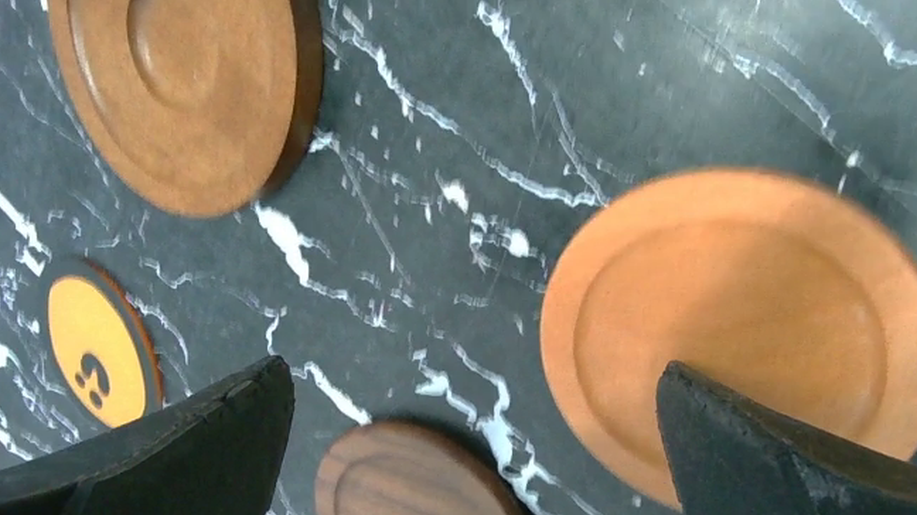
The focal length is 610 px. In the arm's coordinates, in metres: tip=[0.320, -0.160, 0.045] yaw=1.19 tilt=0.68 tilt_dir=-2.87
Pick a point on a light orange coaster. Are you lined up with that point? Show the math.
Light orange coaster: pixel (733, 273)
Spot straight below the gripper: (521, 326)
Error right in the image ≈ 0.055 m
Error up in the image ≈ 0.025 m
Image right, in the arm's axes = (cos(yaw), sin(yaw)) = (cos(1.19), sin(1.19)) = (0.372, 0.928)
Image up, in the arm's axes = (-sin(yaw), cos(yaw)) = (-0.928, 0.372)
Move = error right · image right + error up · image up = 0.055 · (0.372, 0.928) + 0.025 · (-0.928, 0.372) = (-0.003, 0.060) m
New position = tip + move = (0.320, -0.160) + (-0.003, 0.060) = (0.317, -0.100) m
Length of the move = √((-0.003)² + 0.060²) = 0.060 m
Lined up (within 0.02 m)? 0.060 ≥ 0.02, so no
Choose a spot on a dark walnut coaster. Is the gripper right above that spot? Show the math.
Dark walnut coaster: pixel (420, 511)
Spot straight below the gripper: (521, 326)
Error right in the image ≈ -0.033 m
Error up in the image ≈ -0.073 m
Image right, in the arm's axes = (cos(yaw), sin(yaw)) = (cos(1.19), sin(1.19)) = (0.372, 0.928)
Image up, in the arm's axes = (-sin(yaw), cos(yaw)) = (-0.928, 0.372)
Move = error right · image right + error up · image up = -0.033 · (0.372, 0.928) + (-0.073) · (-0.928, 0.372) = (0.055, -0.058) m
New position = tip + move = (0.320, -0.160) + (0.055, -0.058) = (0.375, -0.218) m
Length of the move = √(0.055² + (-0.058)²) = 0.080 m
Lined up (within 0.02 m)? 0.080 ≥ 0.02, so no
